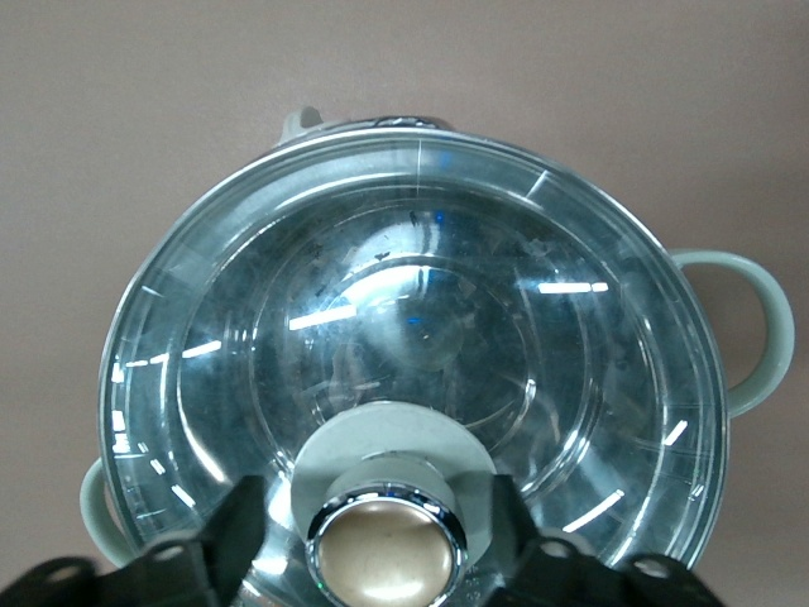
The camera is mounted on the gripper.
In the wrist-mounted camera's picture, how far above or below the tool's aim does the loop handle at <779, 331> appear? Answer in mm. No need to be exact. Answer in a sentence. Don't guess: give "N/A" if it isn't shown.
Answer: For the arm to point straight at the loop handle at <779, 331>, its up/down shift in the gripper's own frame is 47 millimeters up.
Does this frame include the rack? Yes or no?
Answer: No
